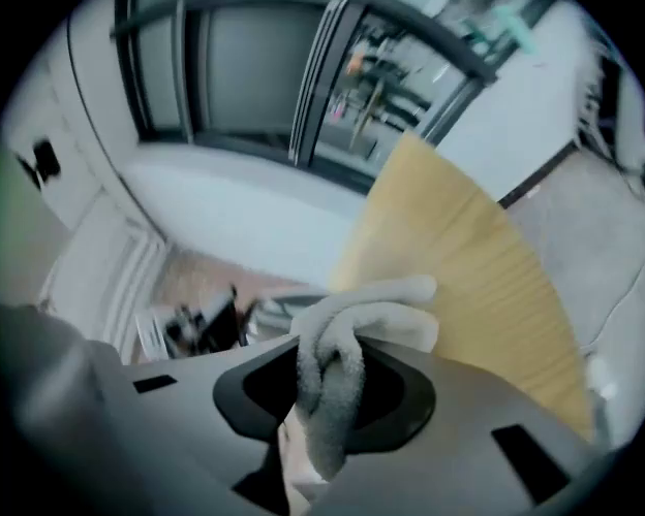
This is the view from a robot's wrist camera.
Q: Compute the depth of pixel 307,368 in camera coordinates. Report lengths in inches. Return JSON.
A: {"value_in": 3.1}
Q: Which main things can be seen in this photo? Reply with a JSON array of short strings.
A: ["window", "white wall", "table", "cloth", "gripper", "floor"]
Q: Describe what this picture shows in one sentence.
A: A gripper holds a whitish, fluffy cloth near a pale yellow wood-look surface, in a room with white walls and a dark-framed window.
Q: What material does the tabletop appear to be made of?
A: Light wood, or a wood-look material
